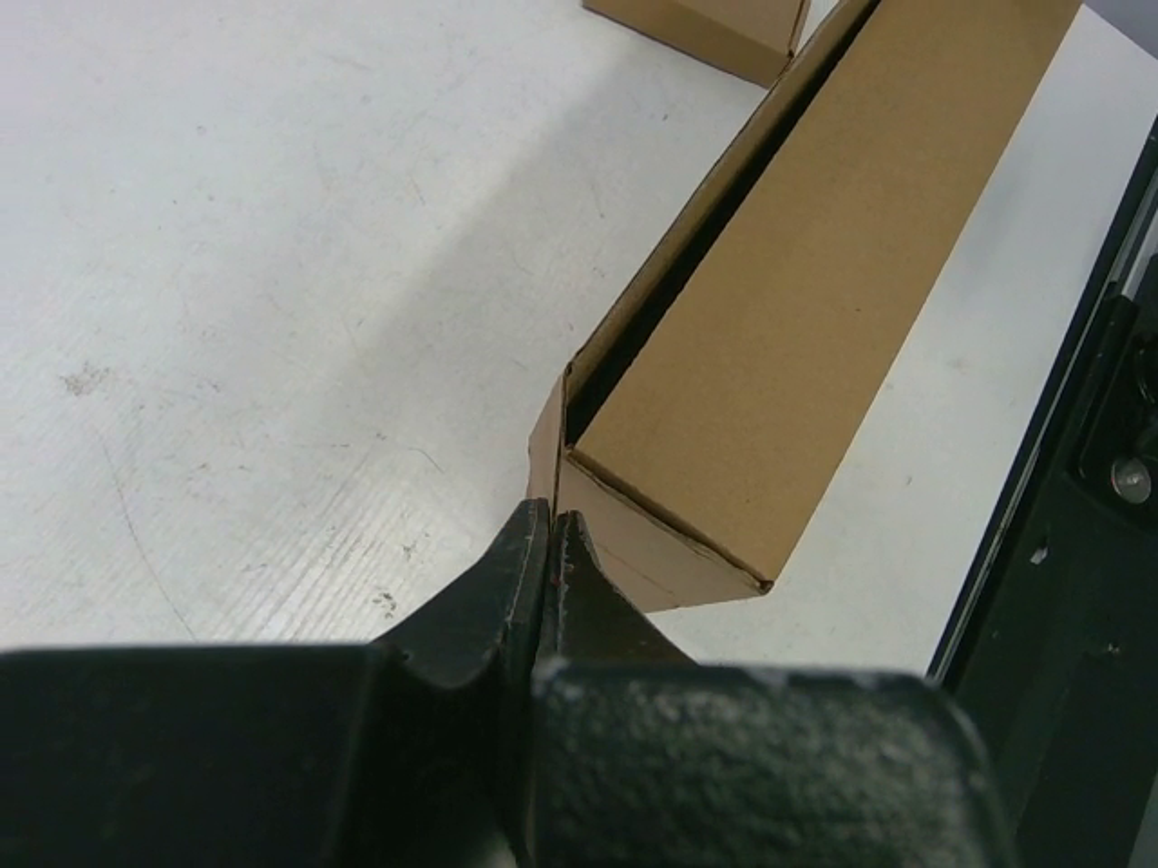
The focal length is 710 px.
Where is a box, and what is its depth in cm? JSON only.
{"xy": [697, 429], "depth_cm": 17.4}
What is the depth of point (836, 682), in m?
0.032
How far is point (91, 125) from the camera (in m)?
0.349
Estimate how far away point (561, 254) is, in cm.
39.2
